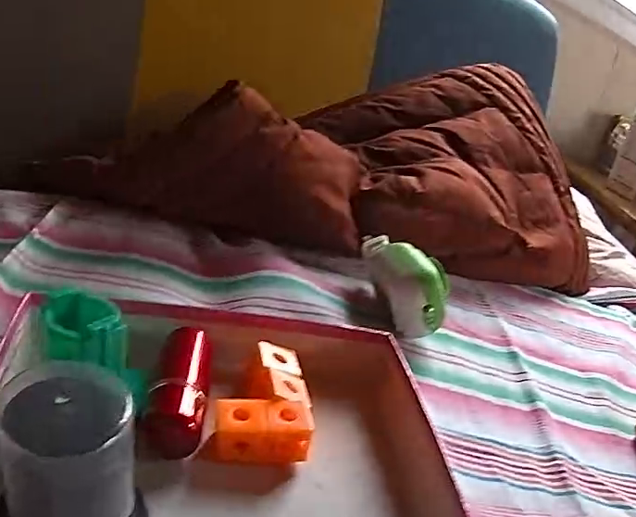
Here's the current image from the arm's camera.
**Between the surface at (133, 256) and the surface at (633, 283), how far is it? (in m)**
0.605

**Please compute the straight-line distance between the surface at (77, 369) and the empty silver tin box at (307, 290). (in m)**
Empty silver tin box not found.

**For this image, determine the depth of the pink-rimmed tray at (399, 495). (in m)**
0.235

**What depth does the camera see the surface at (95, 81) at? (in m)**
0.866

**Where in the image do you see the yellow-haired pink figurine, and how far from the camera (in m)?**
Yellow-haired pink figurine not found.

